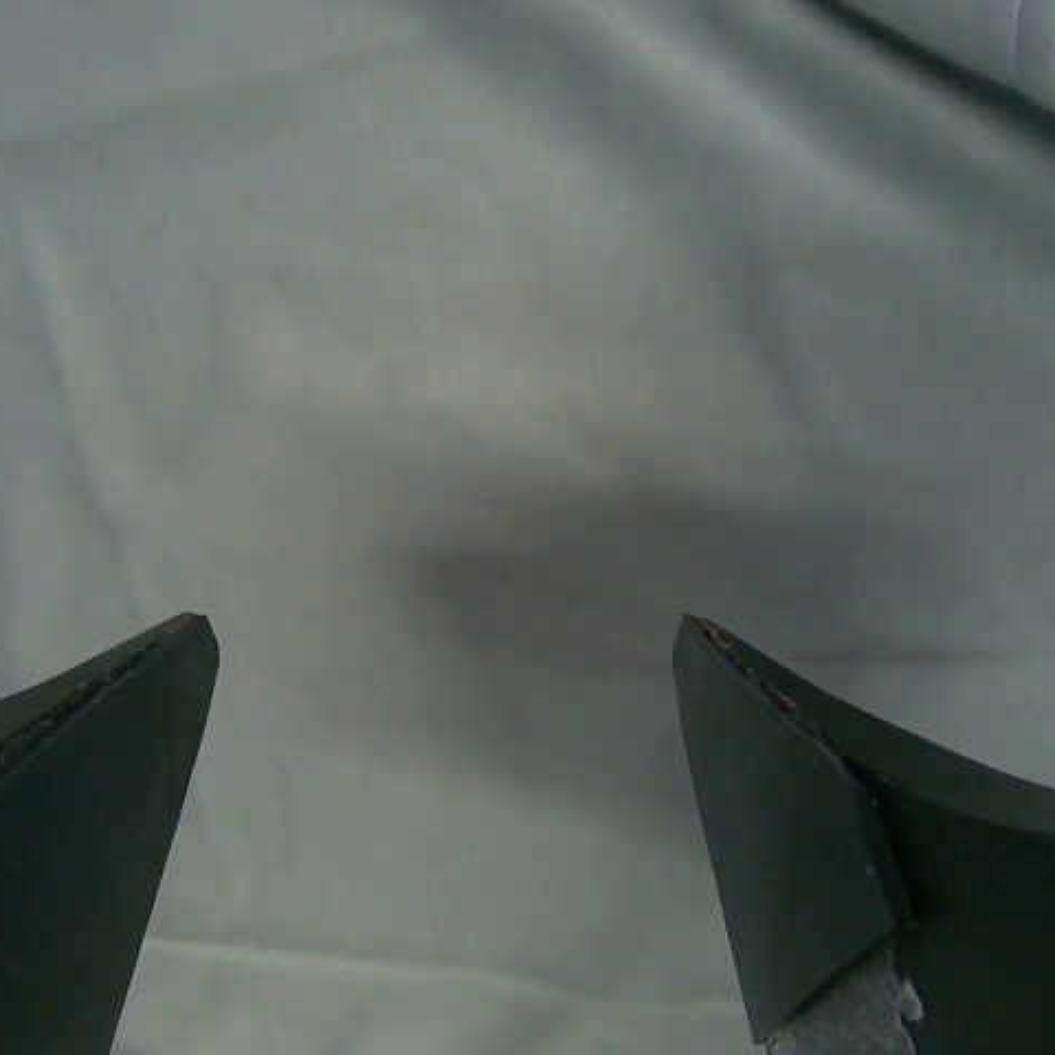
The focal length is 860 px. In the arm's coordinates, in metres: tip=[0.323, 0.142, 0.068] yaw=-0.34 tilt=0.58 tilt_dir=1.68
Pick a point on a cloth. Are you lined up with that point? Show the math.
Cloth: at (431, 341)
Going straight down, the gripper lands at: (520, 527)
Error right in the image ≈ -0.020 m
Error up in the image ≈ 0.042 m
Image right, in the arm's axes = (cos(yaw), sin(yaw)) = (cos(-0.34), sin(-0.34)) = (0.943, -0.333)
Image up, in the arm's axes = (-sin(yaw), cos(yaw)) = (0.333, 0.943)
Move = error right × image right + error up × image up = -0.020 × (0.943, -0.333) + 0.042 × (0.333, 0.943) = (-0.005, 0.046) m
Goal = tip + move = (0.323, 0.142) + (-0.005, 0.046) = (0.318, 0.188) m
Length of the move = √((-0.005)² + 0.046²) = 0.046 m
Lined up (within 0.02 m)? 0.046 ≥ 0.02, so no
